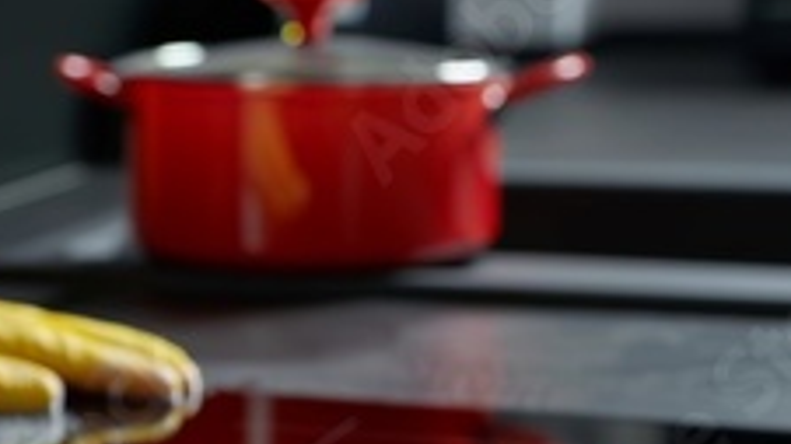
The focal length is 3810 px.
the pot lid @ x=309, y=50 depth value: 6.4 feet
